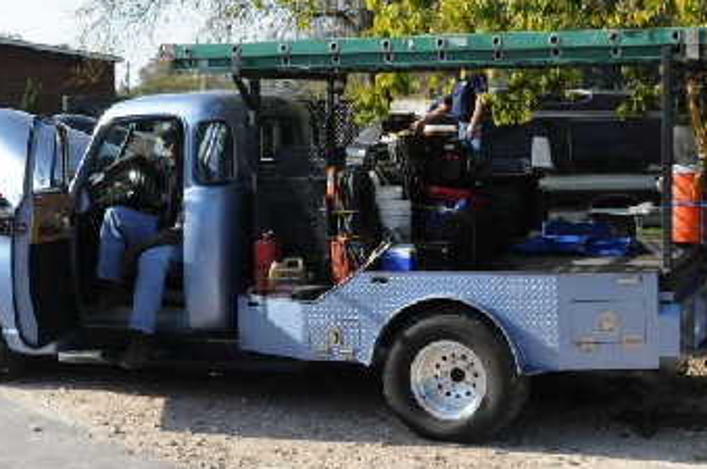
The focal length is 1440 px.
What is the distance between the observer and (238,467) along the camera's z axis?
7.79 metres

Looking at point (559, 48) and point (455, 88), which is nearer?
point (559, 48)

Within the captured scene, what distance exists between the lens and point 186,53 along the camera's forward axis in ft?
29.3

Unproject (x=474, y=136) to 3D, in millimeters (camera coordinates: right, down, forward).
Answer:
(881, -715, 10551)

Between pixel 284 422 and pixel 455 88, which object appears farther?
pixel 455 88

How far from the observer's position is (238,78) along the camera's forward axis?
28.8 feet

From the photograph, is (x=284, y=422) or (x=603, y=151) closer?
(x=284, y=422)

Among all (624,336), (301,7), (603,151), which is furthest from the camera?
(603,151)

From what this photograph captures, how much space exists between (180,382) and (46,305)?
4.11 feet

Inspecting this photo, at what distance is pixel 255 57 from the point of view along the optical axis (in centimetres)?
871

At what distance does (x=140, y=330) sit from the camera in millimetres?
9167

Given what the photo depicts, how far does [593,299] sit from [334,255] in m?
1.63

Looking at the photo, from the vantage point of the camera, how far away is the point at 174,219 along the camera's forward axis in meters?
9.70

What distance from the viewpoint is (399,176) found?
886cm

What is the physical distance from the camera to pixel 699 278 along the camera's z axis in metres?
9.04

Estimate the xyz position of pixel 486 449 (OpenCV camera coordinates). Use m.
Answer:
(0.76, 1.22, 8.24)

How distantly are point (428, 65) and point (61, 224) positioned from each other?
2.74 meters

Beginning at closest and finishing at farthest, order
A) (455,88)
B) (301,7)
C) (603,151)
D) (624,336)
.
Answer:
(624,336)
(455,88)
(301,7)
(603,151)

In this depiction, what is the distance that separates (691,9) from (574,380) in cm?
265

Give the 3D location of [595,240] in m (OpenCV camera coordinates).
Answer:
(1.60, 0.04, 9.64)

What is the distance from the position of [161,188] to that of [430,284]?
7.77ft

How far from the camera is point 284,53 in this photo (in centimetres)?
866

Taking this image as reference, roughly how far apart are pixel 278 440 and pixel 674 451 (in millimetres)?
2262
